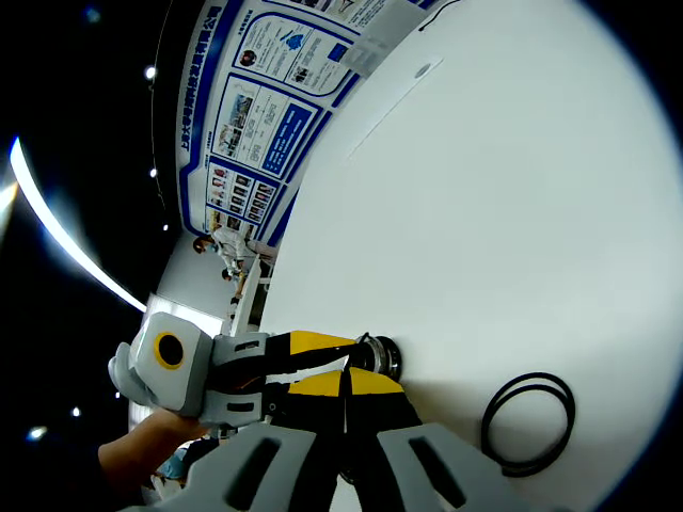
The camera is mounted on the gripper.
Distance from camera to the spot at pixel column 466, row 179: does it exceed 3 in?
Yes
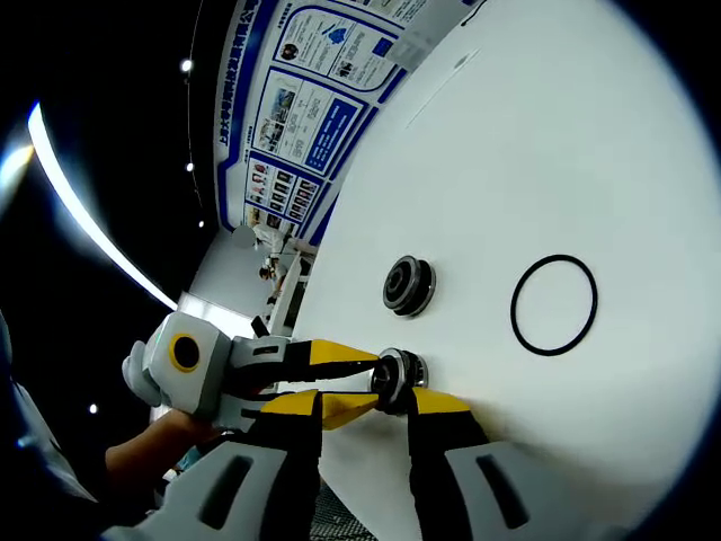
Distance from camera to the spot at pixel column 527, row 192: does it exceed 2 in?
Yes
